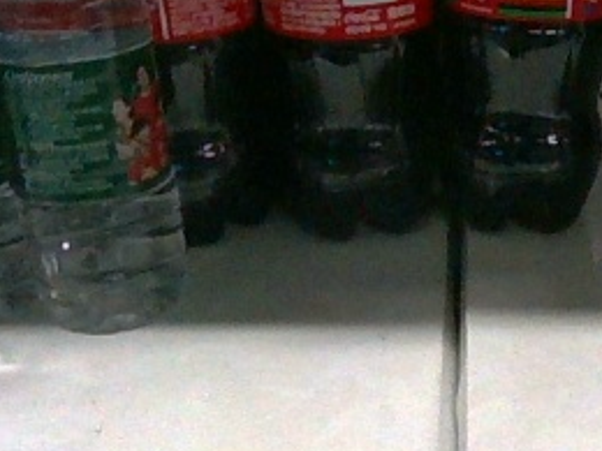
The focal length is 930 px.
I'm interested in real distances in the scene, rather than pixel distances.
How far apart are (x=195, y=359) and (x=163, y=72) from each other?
12.6 centimetres

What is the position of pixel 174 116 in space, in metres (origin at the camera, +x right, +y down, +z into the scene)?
(-0.054, -0.048, 0.430)

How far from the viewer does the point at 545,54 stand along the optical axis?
400 mm

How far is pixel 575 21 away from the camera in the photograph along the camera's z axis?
0.39 metres

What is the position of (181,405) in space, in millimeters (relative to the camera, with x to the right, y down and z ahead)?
(-44, 68, 357)

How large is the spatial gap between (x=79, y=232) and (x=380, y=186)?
0.466ft

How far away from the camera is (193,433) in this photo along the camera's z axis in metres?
0.34

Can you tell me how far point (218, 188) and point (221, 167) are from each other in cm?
1.0

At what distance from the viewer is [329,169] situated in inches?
17.55

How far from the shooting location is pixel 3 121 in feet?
1.26

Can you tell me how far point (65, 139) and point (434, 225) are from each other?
18.8cm

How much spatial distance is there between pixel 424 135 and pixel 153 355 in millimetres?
164

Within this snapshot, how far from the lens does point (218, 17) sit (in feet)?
1.37

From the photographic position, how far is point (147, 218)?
394 mm

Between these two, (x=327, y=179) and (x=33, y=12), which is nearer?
(x=33, y=12)

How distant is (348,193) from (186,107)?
8.4cm

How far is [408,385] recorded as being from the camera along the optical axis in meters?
0.36

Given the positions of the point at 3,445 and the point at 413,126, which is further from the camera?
the point at 413,126

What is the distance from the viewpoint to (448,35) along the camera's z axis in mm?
423

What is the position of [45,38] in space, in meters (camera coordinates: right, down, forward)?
(-0.088, -0.065, 0.349)

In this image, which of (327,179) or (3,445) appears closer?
(3,445)
